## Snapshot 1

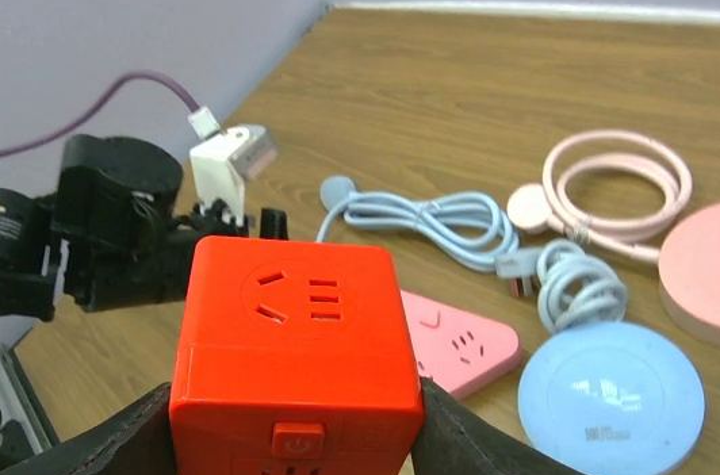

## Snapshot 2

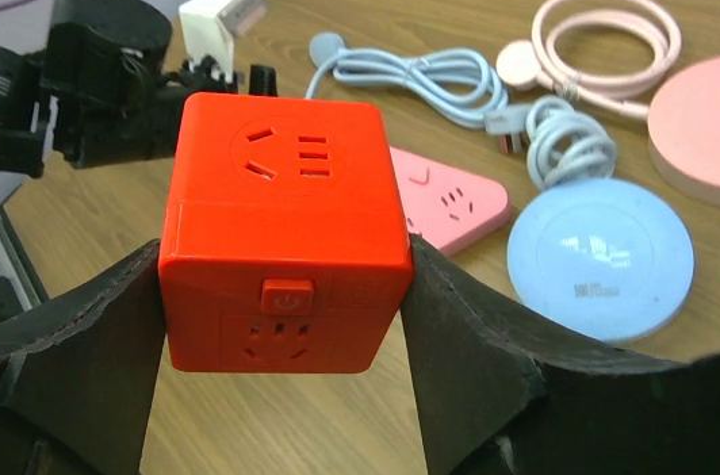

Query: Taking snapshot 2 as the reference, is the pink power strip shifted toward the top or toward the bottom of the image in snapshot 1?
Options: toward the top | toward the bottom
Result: toward the bottom
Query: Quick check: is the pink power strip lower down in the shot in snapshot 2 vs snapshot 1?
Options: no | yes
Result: no
